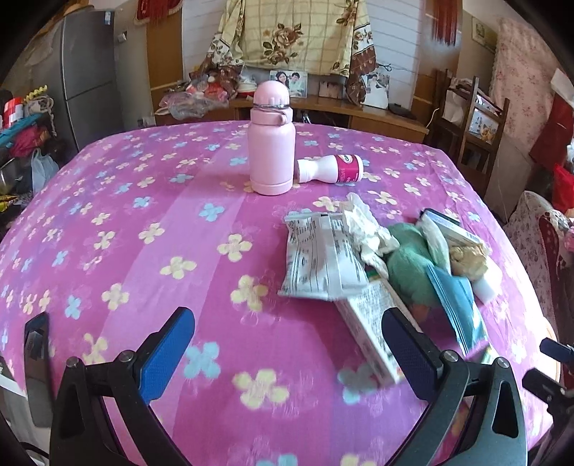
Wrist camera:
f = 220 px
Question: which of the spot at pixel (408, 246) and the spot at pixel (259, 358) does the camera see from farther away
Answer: the spot at pixel (408, 246)

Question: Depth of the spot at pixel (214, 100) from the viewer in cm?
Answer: 106.3 centimeters

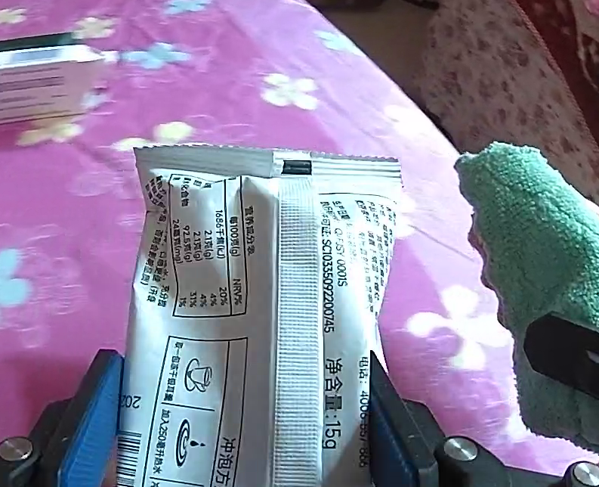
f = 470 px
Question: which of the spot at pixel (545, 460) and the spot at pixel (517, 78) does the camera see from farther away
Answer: the spot at pixel (517, 78)

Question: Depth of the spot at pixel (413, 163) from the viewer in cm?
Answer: 26.6 centimeters

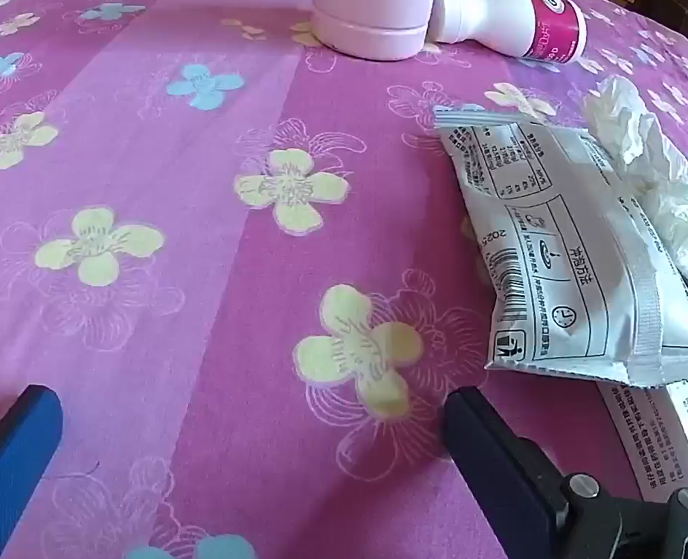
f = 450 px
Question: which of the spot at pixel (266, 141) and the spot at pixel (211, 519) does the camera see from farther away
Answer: the spot at pixel (266, 141)

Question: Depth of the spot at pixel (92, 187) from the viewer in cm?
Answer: 14.5 centimeters

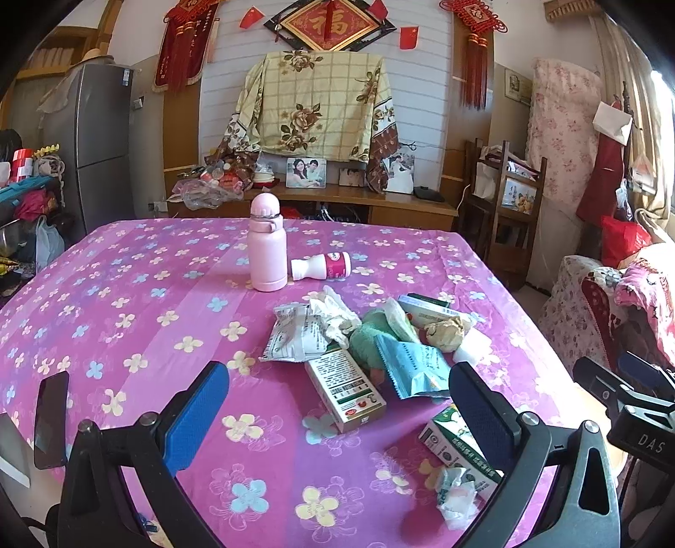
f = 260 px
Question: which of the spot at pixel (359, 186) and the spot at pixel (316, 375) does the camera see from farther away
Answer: the spot at pixel (359, 186)

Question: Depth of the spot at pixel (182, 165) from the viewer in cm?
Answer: 151.0 centimeters

